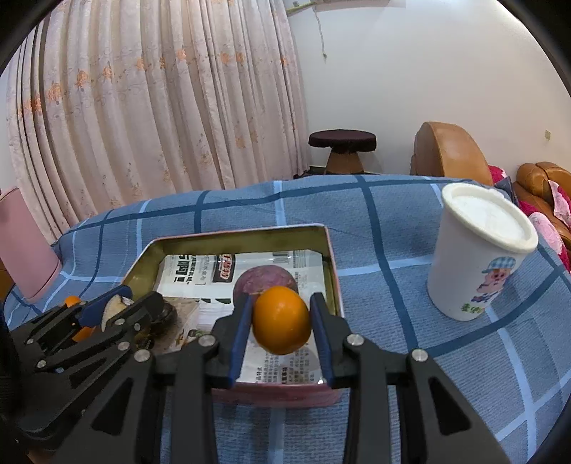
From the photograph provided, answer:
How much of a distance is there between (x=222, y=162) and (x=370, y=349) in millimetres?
1477

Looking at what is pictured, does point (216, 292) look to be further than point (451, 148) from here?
No

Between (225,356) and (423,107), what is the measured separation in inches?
95.34

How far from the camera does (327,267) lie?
0.715ft

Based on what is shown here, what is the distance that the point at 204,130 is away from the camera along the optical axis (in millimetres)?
1180

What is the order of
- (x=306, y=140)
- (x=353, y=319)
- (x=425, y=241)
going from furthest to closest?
1. (x=306, y=140)
2. (x=425, y=241)
3. (x=353, y=319)

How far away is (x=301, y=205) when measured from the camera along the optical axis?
0.244m

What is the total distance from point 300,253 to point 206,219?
0.404ft

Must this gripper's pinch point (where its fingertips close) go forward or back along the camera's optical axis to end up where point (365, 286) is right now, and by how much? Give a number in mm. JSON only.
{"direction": "forward", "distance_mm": 66}

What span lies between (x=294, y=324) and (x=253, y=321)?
2.3 cm

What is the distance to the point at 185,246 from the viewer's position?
0.767 ft

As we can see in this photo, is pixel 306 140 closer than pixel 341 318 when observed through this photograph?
No

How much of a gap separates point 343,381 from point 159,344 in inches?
6.82

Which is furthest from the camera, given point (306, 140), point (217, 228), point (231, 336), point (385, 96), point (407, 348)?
point (306, 140)

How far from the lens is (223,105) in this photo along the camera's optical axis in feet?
4.061

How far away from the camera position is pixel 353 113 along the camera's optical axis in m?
1.893

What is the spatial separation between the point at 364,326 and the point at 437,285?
3.03 inches

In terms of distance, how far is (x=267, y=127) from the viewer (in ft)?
5.680

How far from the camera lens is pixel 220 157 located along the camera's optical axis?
133.7 cm

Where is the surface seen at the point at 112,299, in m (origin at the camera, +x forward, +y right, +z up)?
(0.131, -0.129, -0.043)

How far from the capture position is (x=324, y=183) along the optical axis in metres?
0.250

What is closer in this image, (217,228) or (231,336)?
(231,336)

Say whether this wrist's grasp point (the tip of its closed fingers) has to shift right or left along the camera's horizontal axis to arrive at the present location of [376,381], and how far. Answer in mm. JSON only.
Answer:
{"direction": "right", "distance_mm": 30}

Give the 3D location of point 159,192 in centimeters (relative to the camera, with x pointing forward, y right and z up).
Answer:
(109.6, -67.9, 29.5)

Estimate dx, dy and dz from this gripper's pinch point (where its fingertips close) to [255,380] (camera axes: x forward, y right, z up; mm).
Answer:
(6, -18, -61)

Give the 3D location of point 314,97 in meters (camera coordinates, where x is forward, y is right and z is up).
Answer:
(1.952, 0.383, 1.580)

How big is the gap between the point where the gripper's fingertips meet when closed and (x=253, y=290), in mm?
26
